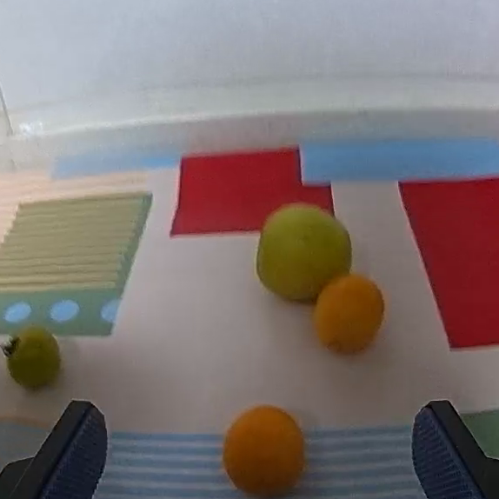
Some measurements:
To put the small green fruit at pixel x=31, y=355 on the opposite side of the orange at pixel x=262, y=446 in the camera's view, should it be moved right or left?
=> Right.
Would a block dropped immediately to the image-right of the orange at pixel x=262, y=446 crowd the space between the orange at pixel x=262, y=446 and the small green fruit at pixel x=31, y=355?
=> No.
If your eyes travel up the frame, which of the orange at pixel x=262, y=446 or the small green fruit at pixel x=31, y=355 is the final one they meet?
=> The small green fruit.
